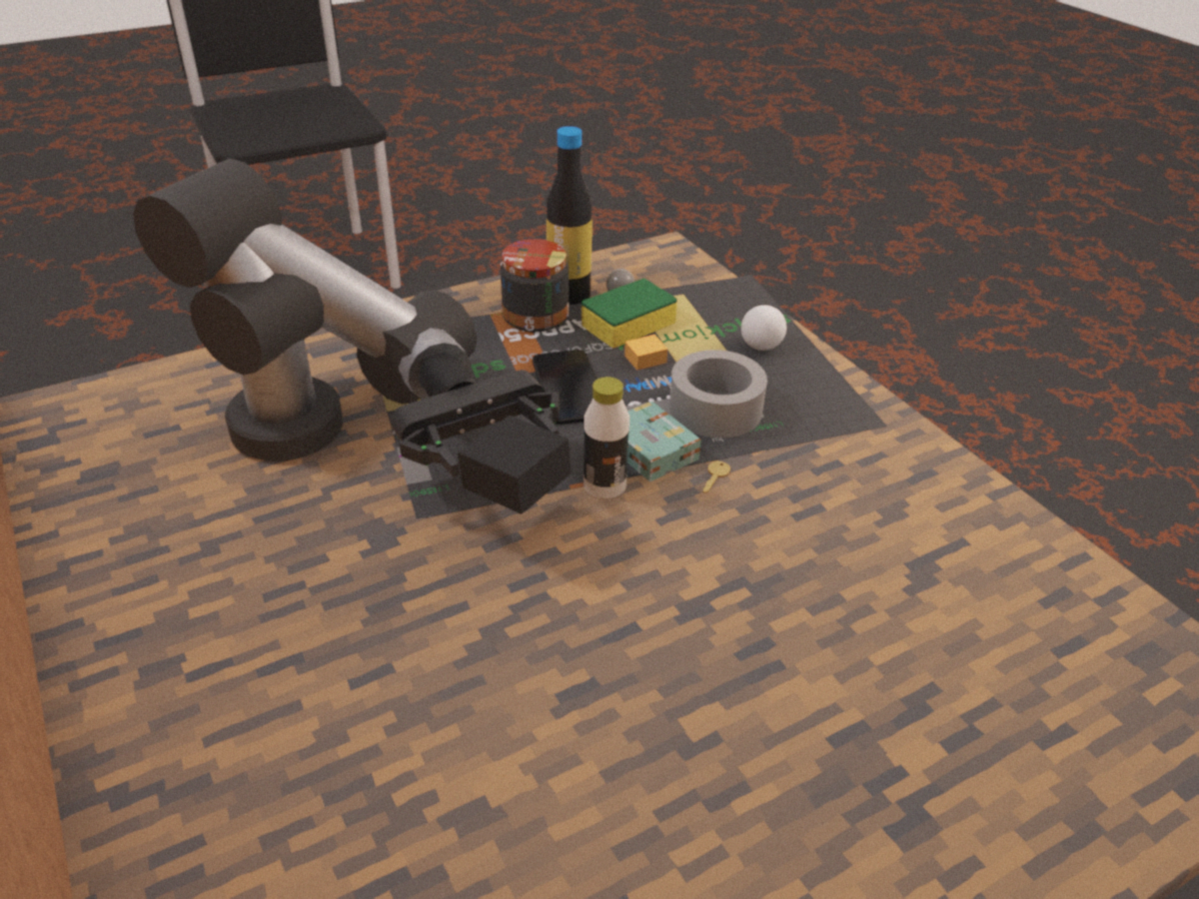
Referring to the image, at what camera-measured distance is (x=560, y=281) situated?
1.282 meters

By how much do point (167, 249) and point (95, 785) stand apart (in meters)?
0.501

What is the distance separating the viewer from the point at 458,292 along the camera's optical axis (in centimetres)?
139.6

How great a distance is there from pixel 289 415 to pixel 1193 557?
1884 mm

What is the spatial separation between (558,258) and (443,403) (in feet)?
1.095

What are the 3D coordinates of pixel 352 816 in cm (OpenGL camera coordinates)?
(-19.0, -28.2, -77.2)

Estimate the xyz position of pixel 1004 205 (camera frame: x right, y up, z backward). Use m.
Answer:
(1.376, 0.830, -3.418)

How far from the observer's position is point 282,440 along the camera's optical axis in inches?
42.55

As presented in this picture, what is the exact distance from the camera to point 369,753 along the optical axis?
0.816 meters

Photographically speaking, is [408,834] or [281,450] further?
[281,450]

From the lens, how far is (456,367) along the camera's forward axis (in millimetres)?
1073

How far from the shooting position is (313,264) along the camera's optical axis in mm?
1045

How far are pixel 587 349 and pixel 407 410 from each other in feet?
1.093

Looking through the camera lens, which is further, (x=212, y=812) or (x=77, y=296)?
(x=77, y=296)

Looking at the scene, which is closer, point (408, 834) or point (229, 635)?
point (408, 834)

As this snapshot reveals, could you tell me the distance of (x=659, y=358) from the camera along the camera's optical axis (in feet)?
4.129

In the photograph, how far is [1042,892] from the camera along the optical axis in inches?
28.97

